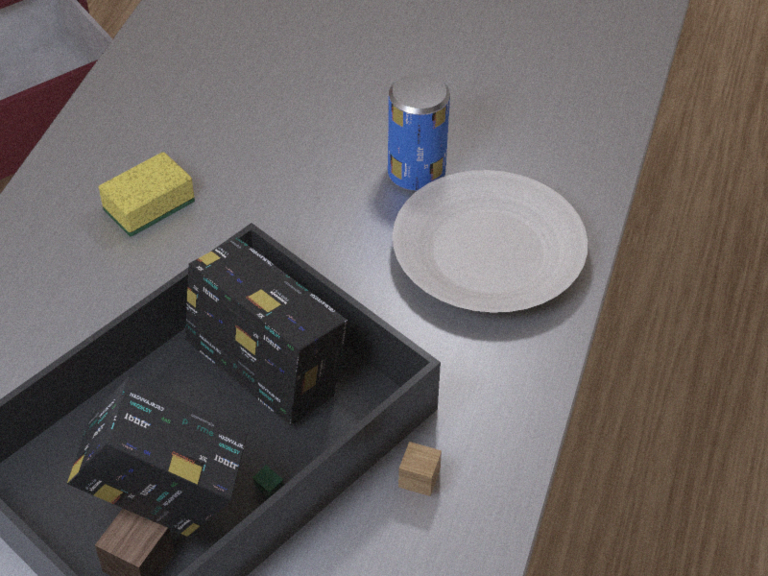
the point at (420, 70) camera distance	1.65 meters
the plate located at (490, 241) distance from lens	1.46 meters
the block located at (268, 481) depth	1.23 meters
farther from lens, the box located at (158, 458) or the point at (1, 393)	the point at (1, 393)
lens-to-cube located at (134, 546) distance	1.15 meters
the point at (125, 418) depth	1.10 meters
